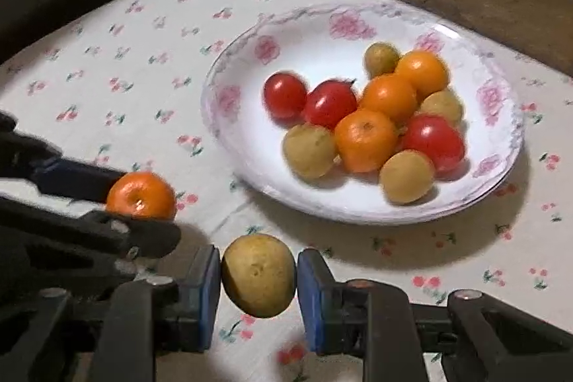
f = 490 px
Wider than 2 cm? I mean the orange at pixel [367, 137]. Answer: yes
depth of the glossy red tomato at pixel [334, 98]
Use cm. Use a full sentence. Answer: The distance from the camera to the glossy red tomato at pixel [334, 98] is 26.9 cm.
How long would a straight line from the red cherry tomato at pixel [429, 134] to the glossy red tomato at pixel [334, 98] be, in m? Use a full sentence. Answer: The distance of the red cherry tomato at pixel [429, 134] from the glossy red tomato at pixel [334, 98] is about 0.057 m.
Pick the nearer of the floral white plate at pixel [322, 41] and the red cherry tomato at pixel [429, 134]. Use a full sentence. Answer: Looking at the floral white plate at pixel [322, 41] and the red cherry tomato at pixel [429, 134], what sits nearer the lens is the red cherry tomato.
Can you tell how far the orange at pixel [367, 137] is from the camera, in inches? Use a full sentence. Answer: From the lens, the orange at pixel [367, 137] is about 9.6 in away.
